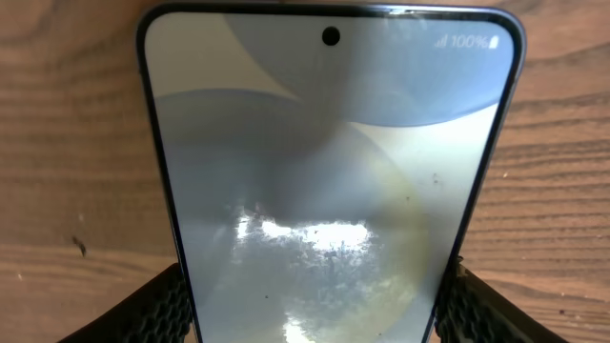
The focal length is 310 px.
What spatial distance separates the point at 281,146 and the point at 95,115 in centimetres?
9.6

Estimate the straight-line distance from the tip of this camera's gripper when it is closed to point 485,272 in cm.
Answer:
10.9

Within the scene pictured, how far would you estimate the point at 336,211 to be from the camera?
0.246 ft

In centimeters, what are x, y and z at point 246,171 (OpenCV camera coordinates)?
(-1.4, 0.0, 7.1)

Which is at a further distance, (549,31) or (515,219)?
(515,219)

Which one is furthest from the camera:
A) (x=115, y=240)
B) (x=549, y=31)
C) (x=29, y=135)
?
(x=115, y=240)

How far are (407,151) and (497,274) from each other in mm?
127

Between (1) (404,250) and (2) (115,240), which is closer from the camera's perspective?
(1) (404,250)

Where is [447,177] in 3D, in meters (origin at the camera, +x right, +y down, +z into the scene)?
(0.033, 0.001, 0.071)

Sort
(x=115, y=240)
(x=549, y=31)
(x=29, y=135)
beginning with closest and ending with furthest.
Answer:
1. (x=549, y=31)
2. (x=29, y=135)
3. (x=115, y=240)

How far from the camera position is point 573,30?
0.102 metres

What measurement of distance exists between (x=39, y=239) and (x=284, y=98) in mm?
165

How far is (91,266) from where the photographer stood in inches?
6.36

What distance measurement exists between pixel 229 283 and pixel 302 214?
0.031 metres

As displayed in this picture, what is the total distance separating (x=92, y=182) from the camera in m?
0.136

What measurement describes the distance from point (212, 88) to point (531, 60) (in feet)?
0.357

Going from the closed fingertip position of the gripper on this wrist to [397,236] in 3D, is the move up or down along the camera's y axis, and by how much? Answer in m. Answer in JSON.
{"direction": "up", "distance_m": 0.017}

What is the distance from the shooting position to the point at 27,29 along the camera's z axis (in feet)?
0.351

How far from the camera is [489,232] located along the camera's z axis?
142 mm

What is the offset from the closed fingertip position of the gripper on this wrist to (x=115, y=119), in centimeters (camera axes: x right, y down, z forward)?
(-7.4, -5.5, 2.7)

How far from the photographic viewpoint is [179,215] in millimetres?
77

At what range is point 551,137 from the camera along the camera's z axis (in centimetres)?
12.0

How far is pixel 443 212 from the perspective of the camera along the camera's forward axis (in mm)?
76

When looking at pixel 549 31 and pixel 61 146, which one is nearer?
pixel 549 31

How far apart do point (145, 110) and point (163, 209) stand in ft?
0.152

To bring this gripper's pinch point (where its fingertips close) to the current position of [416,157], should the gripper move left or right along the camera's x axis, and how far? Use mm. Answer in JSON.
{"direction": "right", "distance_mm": 26}

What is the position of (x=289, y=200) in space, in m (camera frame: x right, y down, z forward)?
(-0.004, 0.007, 0.074)
